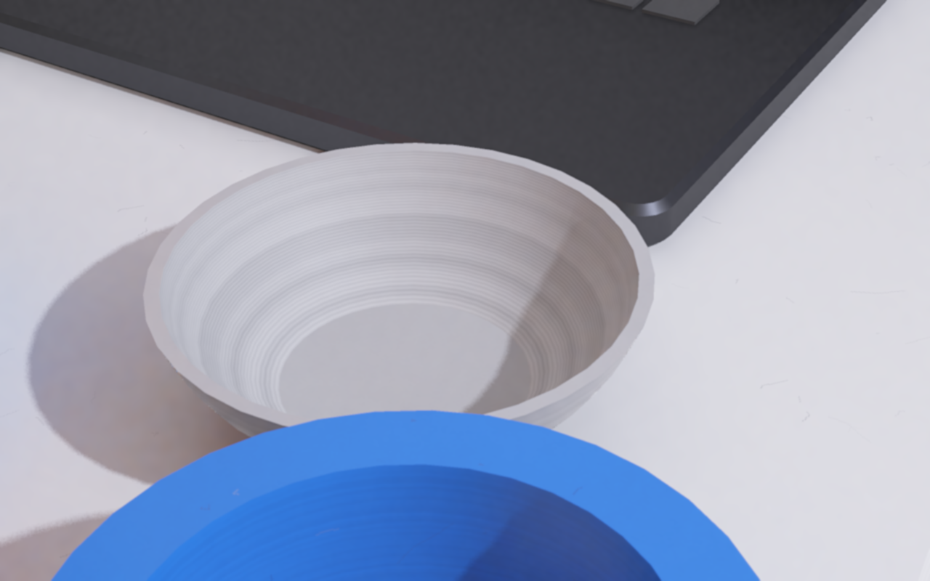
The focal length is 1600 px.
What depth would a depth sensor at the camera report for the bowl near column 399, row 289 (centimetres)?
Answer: 34.6 cm
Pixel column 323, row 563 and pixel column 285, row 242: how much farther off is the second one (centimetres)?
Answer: 9.6 cm
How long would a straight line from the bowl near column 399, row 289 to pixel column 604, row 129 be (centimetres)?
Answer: 7.5 cm
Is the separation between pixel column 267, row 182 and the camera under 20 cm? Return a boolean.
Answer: False
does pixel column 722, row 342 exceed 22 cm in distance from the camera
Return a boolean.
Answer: True
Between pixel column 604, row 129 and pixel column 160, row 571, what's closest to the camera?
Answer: Pixel column 160, row 571
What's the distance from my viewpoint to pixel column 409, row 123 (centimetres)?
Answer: 39.3 cm
